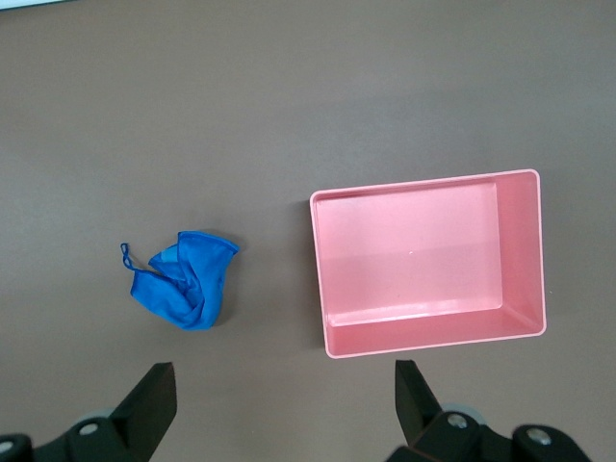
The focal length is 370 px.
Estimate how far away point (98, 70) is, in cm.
58.7
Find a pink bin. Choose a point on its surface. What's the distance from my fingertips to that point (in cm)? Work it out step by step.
Where the fingertips would meet: at (285, 368), depth ≈ 16.4 cm
Pink bin: at (428, 264), depth ≈ 62.5 cm
Ahead = object depth - fingertip depth = 62.5 - 16.4 = 46.1 cm
Right of the fingertips ≈ 21.0 cm
Down from the fingertips ≈ -0.6 cm
Straight-line distance = sqrt(ahead^2 + right^2 + down^2) = sqrt(46.1^2 + 21.0^2 + (-0.6)^2) = 50.7 cm
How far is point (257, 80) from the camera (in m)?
0.591
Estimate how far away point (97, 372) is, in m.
0.645
